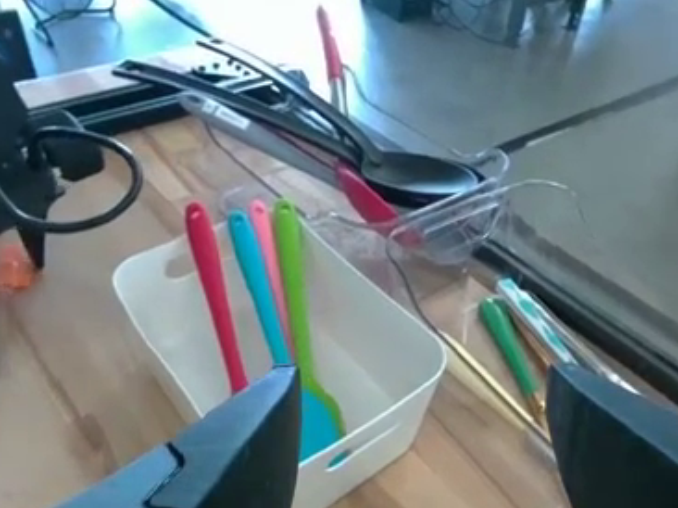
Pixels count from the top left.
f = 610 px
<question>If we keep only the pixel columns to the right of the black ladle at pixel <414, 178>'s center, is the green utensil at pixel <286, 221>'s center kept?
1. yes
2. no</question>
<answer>2. no</answer>
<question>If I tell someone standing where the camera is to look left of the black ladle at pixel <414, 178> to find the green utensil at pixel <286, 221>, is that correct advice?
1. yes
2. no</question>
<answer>1. yes</answer>
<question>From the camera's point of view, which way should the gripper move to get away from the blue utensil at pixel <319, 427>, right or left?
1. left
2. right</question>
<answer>2. right</answer>
